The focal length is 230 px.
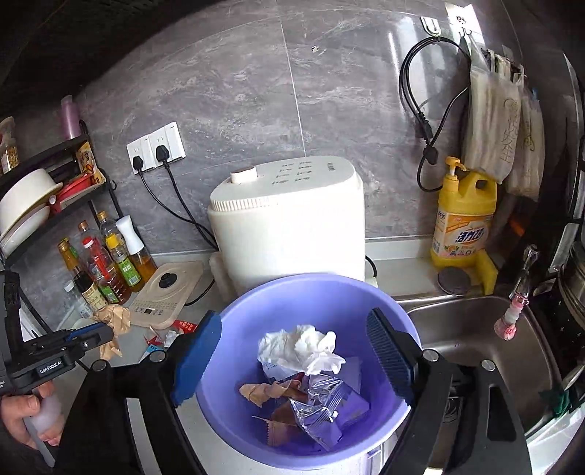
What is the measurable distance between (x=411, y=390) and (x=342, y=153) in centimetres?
41.8

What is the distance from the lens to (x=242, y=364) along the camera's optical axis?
0.234m

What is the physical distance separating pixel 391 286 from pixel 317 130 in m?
0.343

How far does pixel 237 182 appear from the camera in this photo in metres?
0.290

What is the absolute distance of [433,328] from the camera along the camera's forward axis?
39.6 cm

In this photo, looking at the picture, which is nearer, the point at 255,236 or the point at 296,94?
the point at 255,236

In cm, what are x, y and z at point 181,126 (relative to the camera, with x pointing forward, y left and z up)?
(39.2, 24.2, 27.1)

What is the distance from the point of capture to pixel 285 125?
382 millimetres

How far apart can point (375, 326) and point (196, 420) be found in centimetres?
33.0

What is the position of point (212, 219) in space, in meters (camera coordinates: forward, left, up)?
(0.257, 0.097, 0.038)

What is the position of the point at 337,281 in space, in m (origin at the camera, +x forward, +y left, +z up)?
(0.236, -0.048, -0.033)

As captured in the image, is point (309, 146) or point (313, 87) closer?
point (313, 87)

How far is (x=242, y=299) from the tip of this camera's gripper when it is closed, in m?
0.117

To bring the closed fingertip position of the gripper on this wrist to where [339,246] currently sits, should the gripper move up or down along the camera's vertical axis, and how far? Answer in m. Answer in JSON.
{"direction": "up", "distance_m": 0.041}

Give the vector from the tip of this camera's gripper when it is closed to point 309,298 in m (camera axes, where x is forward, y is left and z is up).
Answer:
(0.126, -0.018, -0.019)

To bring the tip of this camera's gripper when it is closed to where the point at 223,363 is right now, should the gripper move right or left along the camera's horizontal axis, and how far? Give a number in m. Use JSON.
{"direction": "left", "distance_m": 0.071}

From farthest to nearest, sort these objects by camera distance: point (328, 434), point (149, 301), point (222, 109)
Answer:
point (149, 301), point (222, 109), point (328, 434)

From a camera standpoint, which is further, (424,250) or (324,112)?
(424,250)

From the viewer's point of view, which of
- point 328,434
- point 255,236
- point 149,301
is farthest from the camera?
point 149,301

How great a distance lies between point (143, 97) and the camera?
34.7 centimetres

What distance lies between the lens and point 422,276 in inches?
16.91

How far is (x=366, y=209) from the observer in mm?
458

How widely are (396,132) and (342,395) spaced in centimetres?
43.5

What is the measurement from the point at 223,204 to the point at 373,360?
25.3cm

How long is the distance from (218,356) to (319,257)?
153 millimetres

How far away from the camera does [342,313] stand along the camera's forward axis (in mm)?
254

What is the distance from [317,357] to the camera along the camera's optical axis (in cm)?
21.4
